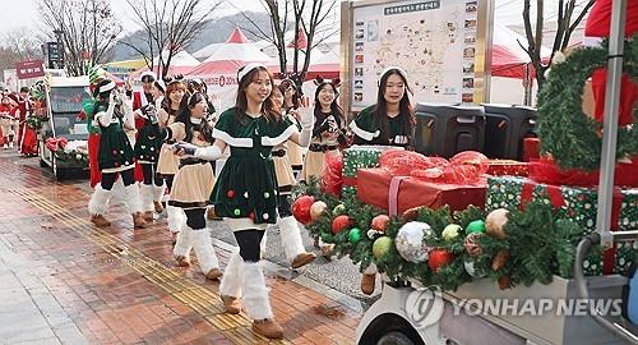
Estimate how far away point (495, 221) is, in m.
2.188
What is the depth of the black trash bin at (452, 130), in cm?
346.3
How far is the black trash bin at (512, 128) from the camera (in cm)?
352.5
